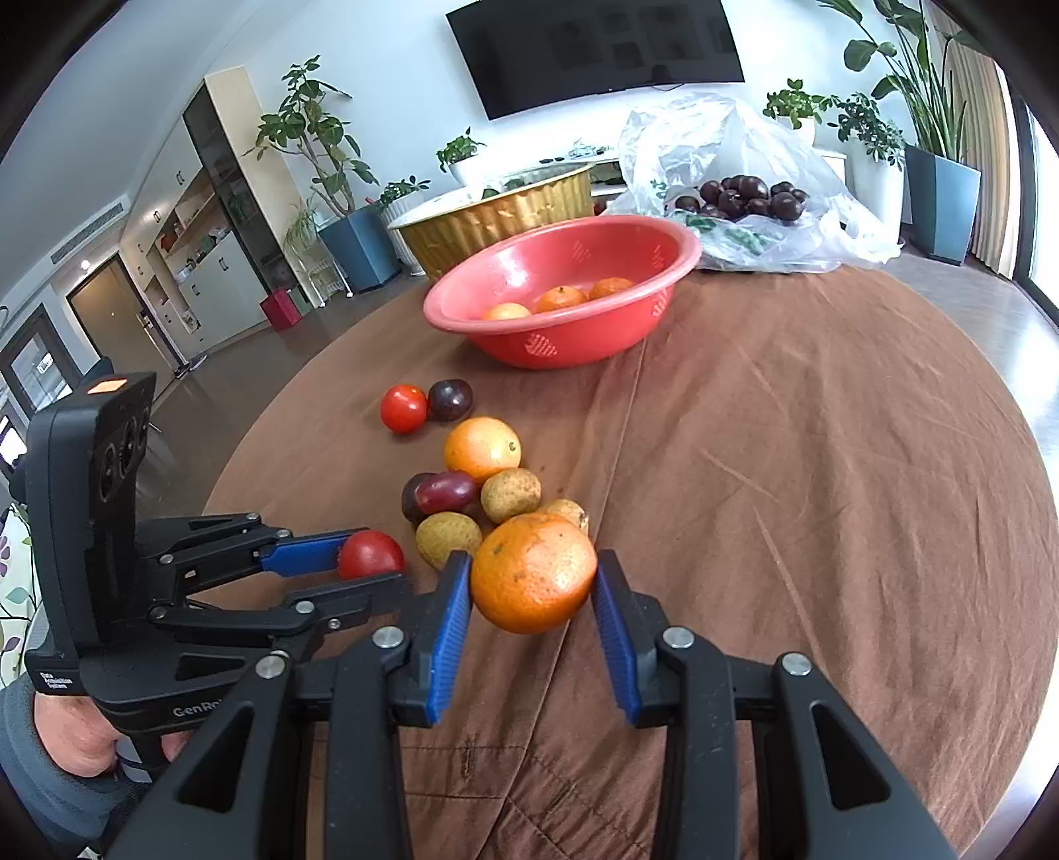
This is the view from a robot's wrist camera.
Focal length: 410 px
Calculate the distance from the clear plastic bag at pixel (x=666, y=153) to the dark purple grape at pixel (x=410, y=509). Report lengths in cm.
39 cm

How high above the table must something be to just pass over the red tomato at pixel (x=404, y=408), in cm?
3 cm

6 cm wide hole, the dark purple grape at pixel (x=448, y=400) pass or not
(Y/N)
Y

